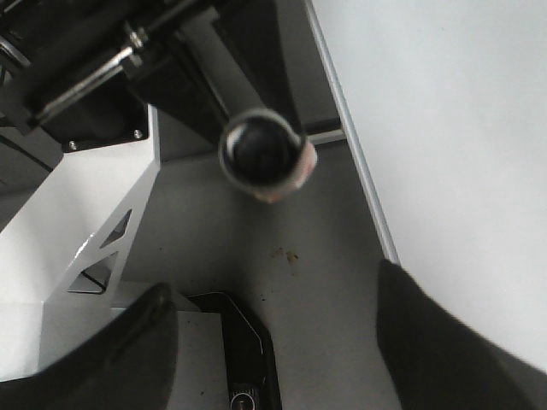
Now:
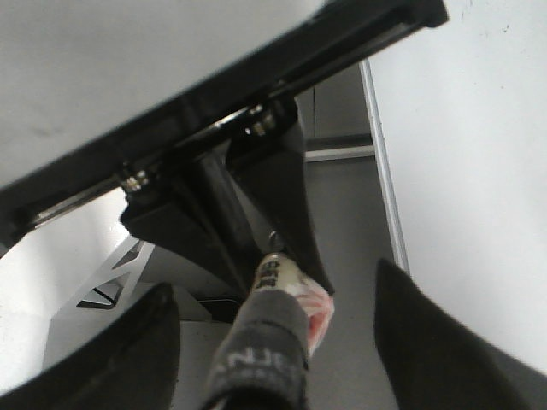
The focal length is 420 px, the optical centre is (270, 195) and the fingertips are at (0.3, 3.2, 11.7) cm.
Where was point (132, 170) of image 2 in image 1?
[134, 25]
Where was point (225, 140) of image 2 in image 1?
[208, 6]
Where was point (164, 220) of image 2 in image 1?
[165, 78]
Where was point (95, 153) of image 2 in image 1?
[97, 12]
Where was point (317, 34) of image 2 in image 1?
out of view
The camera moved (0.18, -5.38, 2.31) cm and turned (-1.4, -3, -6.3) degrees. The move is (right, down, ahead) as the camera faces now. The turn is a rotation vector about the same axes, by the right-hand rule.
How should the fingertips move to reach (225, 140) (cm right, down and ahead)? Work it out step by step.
Same point in image 1: (208, 6)
Lens distortion: small
With the camera's turn undone = (208, 6) rotated by (1.4, 3, 6.3) degrees = (251, -10)
Shift in y = -10 - 140 = -150 px
Pixels from centre = -10 - 195 = -205 px
Depth = (focal length * move down - pixels from centre * move ahead) / shift = (420 * (-5.38) - (-205) * 2.31) / (-150) = (-2259.6 - (-473.55)) / (-150) = -1786.05 / (-150) = 11.9 cm
Right of the camera = (x - centre x) * depth / focal length = (225 - 270) * 11.9 / 420 = -1.3 cm
Down from the camera = (y - centre y) * depth / focal length = (140 - 195) * 11.9 / 420 = -1.6 cm
Offset = (right, down, depth) - fingertips = (-1.3, -1.6, 11.9) - (0.3, 3.2, 11.7) = (-1.6, -4.8, 0.2) cm
If I closed now, would that point be between the fingertips? no
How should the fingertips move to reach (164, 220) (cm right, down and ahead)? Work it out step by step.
Same point in image 1: (165, 78)
Lens distortion: small
With the camera's turn undone = (165, 78) rotated by (1.4, 3, 6.3) degrees = (201, 59)
Shift in y = 59 - 220 = -161 px
Pixels from centre = 59 - 195 = -136 px
Depth = (focal length * move down - pixels from centre * move ahead) / shift = (420 * (-5.38) - (-136) * 2.31) / (-161) = (-2259.6 - (-314.16)) / (-161) = -1945.44 / (-161) = 12.1 cm
Right of the camera = (x - centre x) * depth / focal length = (164 - 270) * 12.1 / 420 = -3.1 cm
Down from the camera = (y - centre y) * depth / focal length = (220 - 195) * 12.1 / 420 = 0.7 cm
Offset = (right, down, depth) - fingertips = (-3.1, 0.7, 12.1) - (0.3, 3.2, 11.7) = (-3.4, -2.5, 0.4) cm
If I closed now, would that point be between the fingertips? no
